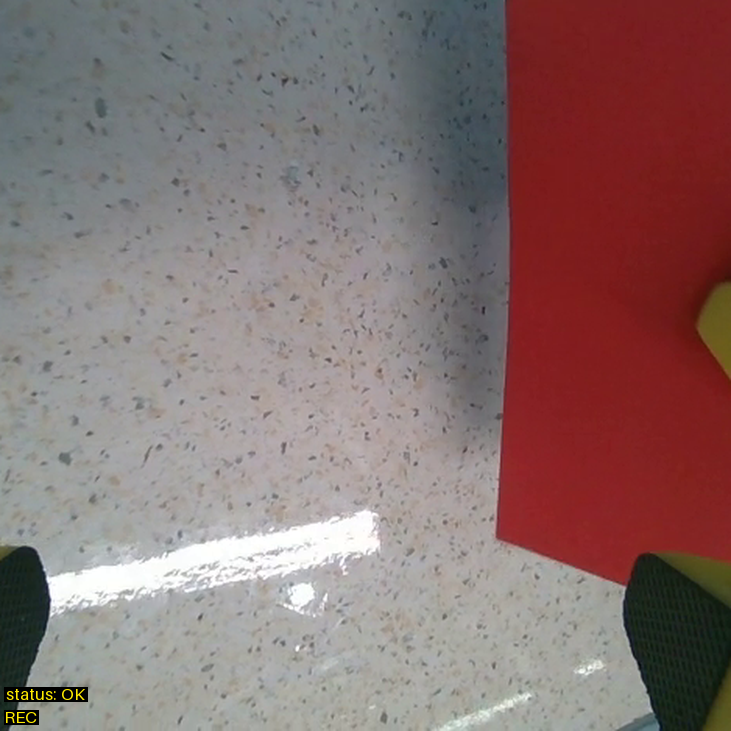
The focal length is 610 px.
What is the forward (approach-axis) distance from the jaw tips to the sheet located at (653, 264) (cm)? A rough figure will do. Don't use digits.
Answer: Ten centimetres.
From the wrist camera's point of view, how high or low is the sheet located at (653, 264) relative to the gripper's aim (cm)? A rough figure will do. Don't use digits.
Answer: Up two centimetres.
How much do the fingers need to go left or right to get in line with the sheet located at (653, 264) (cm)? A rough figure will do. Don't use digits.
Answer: Right nine centimetres.
